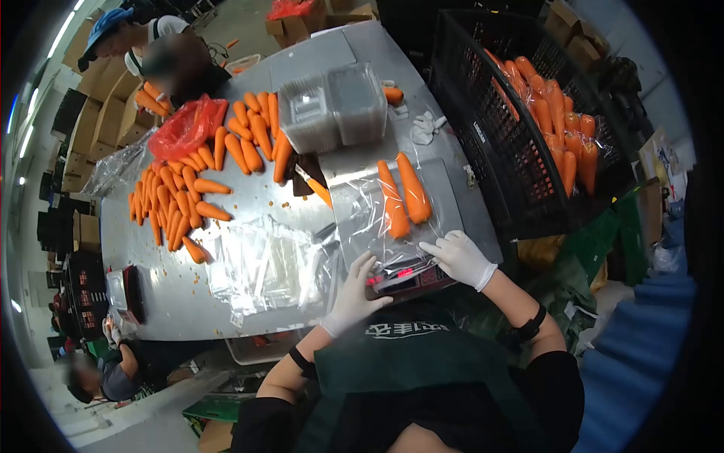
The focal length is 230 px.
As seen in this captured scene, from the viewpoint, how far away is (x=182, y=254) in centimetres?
77.4

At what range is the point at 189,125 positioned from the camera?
863 millimetres

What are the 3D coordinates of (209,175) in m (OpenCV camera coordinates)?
(-0.564, -0.194, 0.796)

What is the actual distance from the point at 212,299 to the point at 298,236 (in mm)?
442

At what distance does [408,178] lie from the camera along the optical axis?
510 mm

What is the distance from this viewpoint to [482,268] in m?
0.395

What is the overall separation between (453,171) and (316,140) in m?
0.408

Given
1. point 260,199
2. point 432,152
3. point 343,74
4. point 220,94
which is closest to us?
point 343,74

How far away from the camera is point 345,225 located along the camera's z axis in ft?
1.831

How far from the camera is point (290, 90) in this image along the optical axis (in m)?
0.567

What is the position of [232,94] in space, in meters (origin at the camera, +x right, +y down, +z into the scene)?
(-0.517, -0.573, 0.816)

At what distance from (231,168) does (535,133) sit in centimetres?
92.3

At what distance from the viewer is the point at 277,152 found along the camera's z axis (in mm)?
687

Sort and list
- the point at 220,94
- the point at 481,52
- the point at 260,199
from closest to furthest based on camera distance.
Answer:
the point at 481,52 < the point at 260,199 < the point at 220,94

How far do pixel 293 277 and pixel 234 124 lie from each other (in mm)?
570

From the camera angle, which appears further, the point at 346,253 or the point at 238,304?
the point at 238,304

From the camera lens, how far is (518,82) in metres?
0.454

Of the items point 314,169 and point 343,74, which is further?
point 314,169

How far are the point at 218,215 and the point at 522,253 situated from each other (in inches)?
68.74

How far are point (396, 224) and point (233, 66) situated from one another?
2242 millimetres

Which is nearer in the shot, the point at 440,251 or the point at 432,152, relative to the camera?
the point at 440,251

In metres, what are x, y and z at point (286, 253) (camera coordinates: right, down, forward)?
(-0.187, 0.089, 0.669)

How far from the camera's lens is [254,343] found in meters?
1.421
